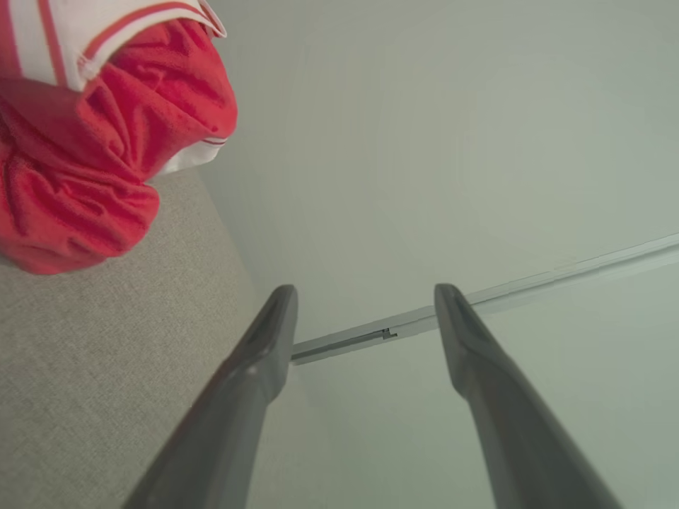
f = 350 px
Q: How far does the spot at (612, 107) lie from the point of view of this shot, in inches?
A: about 23.9 in
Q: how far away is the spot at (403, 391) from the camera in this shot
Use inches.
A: about 33.8 in
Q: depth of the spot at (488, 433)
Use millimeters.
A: about 64 mm
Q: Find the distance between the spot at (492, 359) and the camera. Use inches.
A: about 2.8 in
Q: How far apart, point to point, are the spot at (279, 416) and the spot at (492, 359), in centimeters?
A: about 35.8 cm
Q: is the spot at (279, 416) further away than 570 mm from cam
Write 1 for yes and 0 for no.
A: 0
